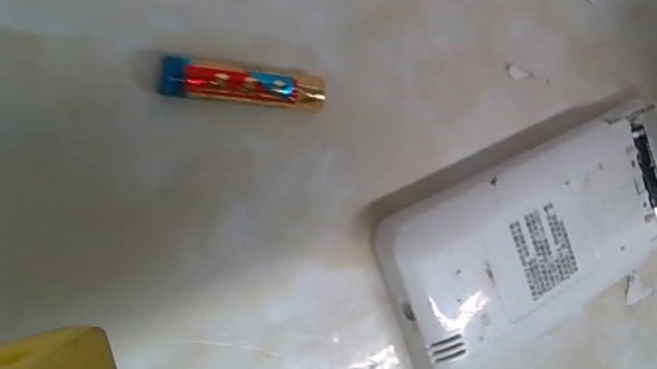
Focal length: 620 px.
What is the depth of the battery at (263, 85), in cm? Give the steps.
Actual span ≈ 4.2 cm
Opposite edges: (159, 74), (324, 92)
Span in the image = √((324 − 159)² + (92 − 74)²) = 166 px
Depth = focal length × actual span ÷ span in the image = 620 × 4.2 ÷ 166 = 15.7 cm
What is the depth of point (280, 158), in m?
0.170
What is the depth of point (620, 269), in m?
0.209
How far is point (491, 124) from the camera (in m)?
0.208
